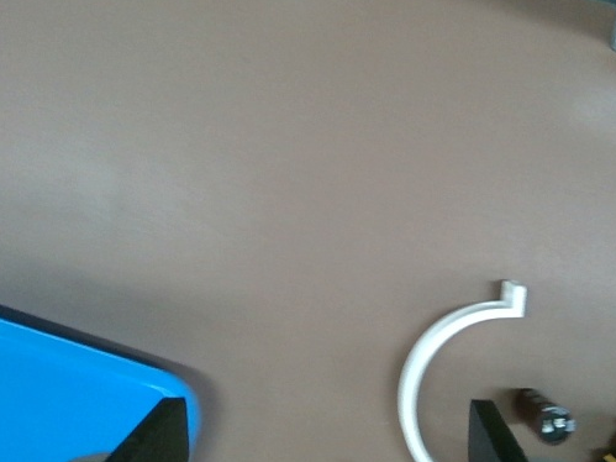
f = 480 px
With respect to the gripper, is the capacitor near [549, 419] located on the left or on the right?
right
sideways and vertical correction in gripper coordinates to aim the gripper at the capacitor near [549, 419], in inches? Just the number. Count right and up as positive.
5.9, -3.1
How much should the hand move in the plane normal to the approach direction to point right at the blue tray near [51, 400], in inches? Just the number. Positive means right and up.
-9.2, -3.1
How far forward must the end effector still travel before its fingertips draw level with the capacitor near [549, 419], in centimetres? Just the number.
17.5
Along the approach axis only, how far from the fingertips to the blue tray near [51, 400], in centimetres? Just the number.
20.4
